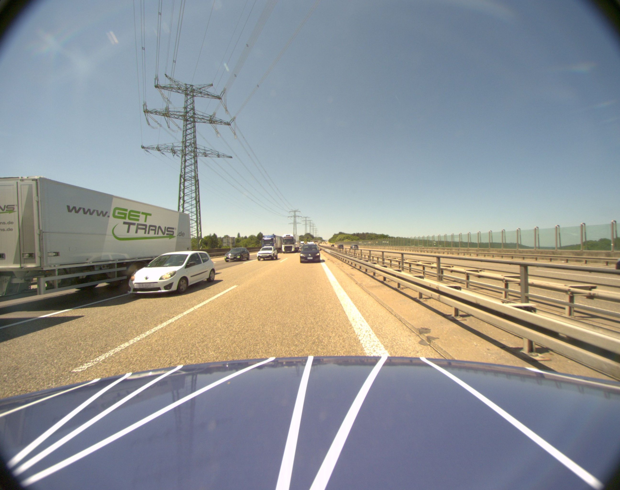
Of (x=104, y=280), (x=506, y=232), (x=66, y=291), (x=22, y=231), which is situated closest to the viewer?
(x=22, y=231)

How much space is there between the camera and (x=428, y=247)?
4531 cm

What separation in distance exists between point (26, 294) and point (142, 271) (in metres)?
2.81

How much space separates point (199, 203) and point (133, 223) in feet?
249

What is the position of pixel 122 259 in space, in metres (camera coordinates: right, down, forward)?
(-7.26, 0.48, 8.35)

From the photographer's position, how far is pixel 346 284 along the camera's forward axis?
8.74 metres

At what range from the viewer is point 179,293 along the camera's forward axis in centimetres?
746

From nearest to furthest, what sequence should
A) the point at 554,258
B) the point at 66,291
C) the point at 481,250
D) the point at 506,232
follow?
the point at 66,291 → the point at 554,258 → the point at 506,232 → the point at 481,250

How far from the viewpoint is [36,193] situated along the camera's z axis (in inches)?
228

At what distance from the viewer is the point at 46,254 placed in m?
5.89

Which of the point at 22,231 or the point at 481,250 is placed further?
the point at 481,250

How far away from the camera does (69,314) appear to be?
6056 millimetres

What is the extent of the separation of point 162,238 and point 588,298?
14.0 meters

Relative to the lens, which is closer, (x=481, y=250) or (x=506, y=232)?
(x=506, y=232)

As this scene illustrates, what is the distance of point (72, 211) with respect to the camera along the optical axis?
651 centimetres

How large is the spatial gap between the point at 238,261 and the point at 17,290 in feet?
64.3

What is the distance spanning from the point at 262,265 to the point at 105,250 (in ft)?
37.5

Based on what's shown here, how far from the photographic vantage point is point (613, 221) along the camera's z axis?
57.8 feet

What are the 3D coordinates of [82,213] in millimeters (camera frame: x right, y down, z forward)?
(-7205, -1075, 6849)

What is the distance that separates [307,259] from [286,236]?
2620 centimetres

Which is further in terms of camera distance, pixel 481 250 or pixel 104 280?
pixel 481 250

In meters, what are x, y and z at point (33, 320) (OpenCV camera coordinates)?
(-7.12, 1.86, 5.59)

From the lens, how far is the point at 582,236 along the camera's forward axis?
19562mm
